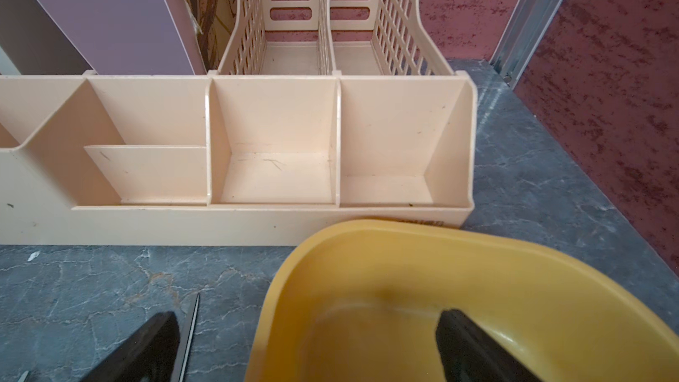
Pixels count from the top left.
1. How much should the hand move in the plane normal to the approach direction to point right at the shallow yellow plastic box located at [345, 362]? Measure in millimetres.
Right by 24 millimetres, then down by 76 millimetres.
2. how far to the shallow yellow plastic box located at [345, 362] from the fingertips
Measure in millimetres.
87 millimetres.
